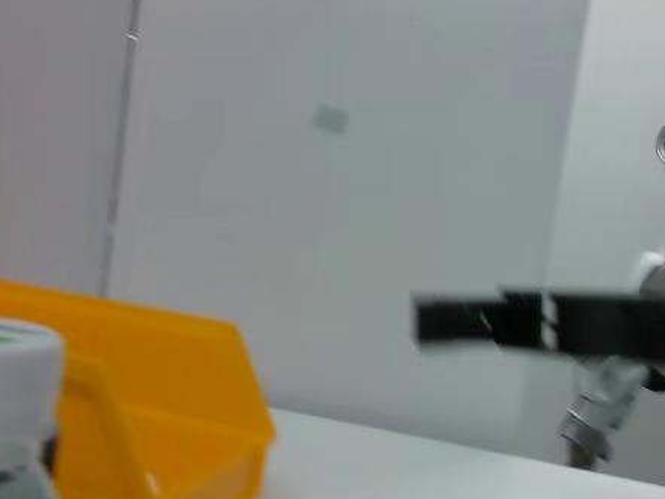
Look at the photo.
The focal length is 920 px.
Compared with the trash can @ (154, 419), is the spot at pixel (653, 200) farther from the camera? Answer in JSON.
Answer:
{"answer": true}
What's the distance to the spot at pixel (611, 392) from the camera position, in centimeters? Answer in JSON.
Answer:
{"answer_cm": 192.0}
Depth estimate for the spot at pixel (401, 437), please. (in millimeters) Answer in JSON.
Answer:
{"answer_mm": 787}
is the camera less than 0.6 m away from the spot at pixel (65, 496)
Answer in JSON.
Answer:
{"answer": true}
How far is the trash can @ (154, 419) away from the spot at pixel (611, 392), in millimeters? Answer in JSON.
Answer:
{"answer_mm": 1548}
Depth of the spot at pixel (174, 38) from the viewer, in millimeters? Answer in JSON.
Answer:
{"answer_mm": 857}
